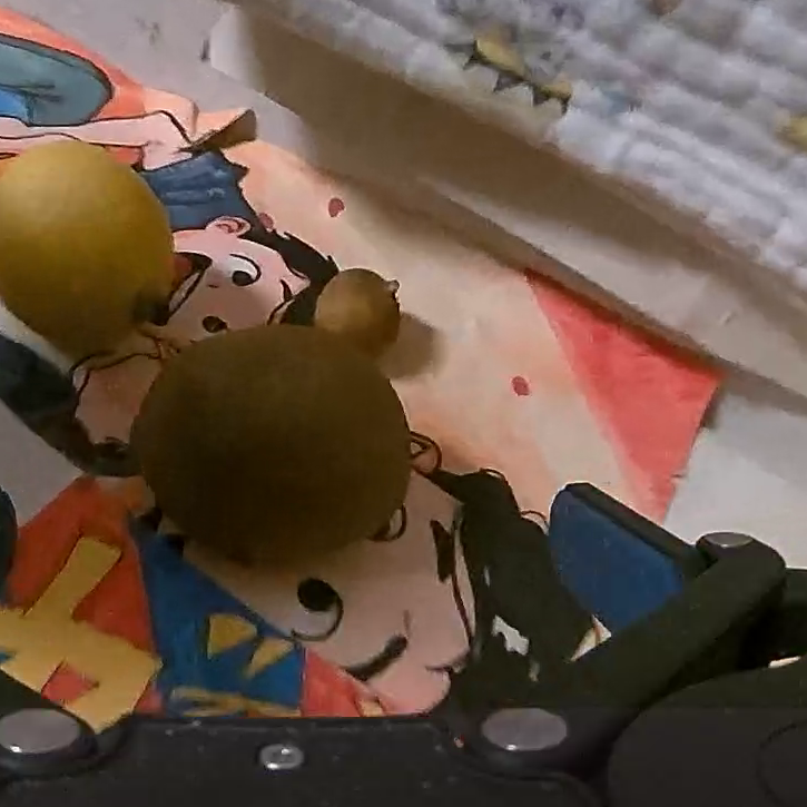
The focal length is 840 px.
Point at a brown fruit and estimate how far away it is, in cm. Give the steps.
Pixel: (269, 440)
Edges: (151, 489), (396, 397)
Apparent size = sqrt((396 - 151)**2 + (489 - 397)**2) = 262 px
Physical size ~ 6.1 cm
Distance from the camera = focal length * physical size / apparent size = 840 * 6.1 / 262 = 19.6 cm
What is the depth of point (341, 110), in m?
0.27
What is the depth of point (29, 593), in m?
0.18
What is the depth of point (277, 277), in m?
0.28
